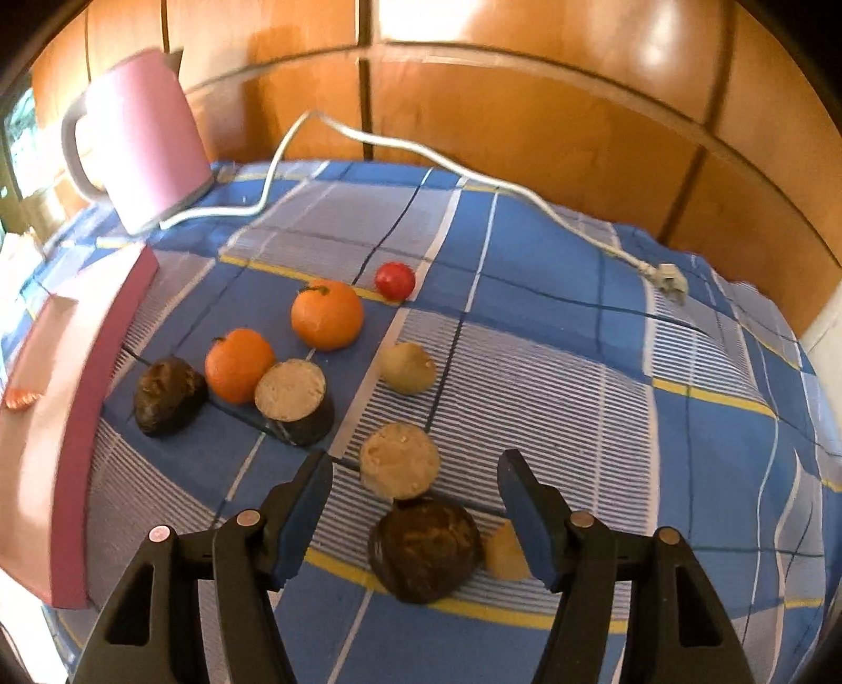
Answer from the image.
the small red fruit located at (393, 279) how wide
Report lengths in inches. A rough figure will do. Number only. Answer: 1
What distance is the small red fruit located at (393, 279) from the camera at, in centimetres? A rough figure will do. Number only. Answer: 19
